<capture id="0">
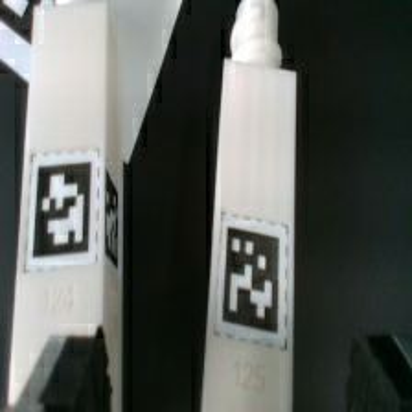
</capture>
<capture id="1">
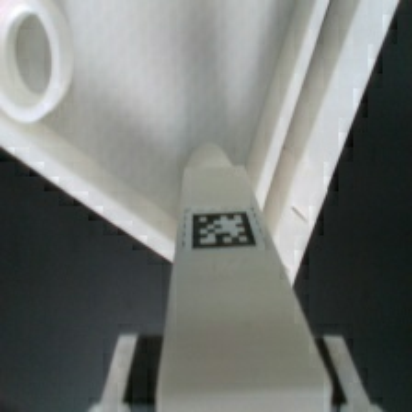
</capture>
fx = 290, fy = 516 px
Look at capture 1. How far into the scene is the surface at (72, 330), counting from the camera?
7.3 inches.
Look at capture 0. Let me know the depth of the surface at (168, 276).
5.3 inches.
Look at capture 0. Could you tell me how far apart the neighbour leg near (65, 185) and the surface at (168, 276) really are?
1.9 inches.
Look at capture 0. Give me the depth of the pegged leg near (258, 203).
4.4 inches.
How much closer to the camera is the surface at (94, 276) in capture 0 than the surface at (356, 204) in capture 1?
4.0 inches.
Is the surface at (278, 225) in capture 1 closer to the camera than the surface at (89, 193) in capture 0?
Nope.
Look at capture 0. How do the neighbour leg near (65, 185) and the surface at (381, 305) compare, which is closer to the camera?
The neighbour leg near (65, 185).
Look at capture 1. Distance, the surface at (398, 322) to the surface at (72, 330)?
9.5 inches.
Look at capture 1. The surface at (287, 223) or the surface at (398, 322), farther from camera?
The surface at (398, 322).
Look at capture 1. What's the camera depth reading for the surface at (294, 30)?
6.5 inches.
